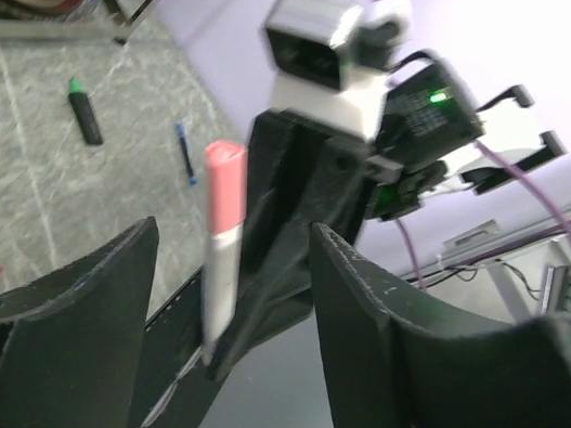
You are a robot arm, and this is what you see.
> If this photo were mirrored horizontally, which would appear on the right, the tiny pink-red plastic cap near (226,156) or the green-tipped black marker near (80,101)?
The green-tipped black marker.
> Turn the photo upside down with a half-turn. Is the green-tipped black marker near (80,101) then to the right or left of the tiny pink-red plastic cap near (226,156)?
Right.
